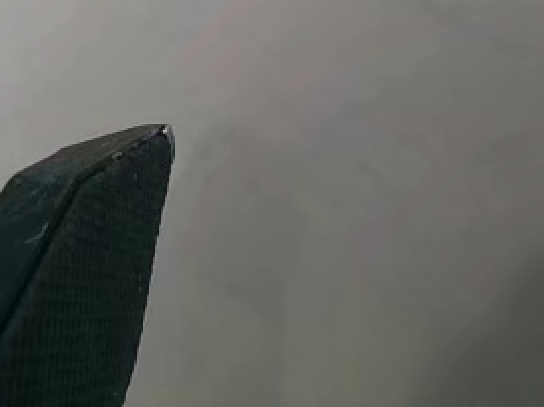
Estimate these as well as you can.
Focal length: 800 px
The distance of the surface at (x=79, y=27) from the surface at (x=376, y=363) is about 73 millimeters.
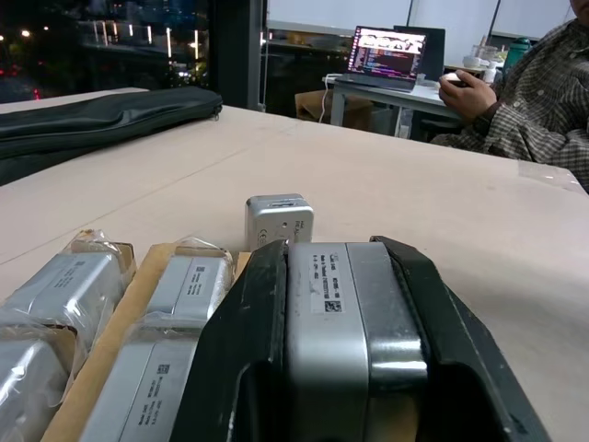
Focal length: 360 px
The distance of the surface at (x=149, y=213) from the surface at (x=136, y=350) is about 188 millimeters.
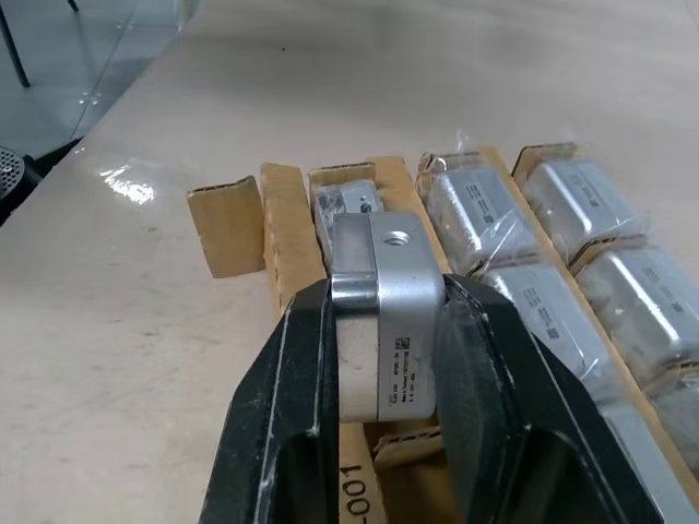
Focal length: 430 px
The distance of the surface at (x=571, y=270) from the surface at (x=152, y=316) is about 160 millimeters.
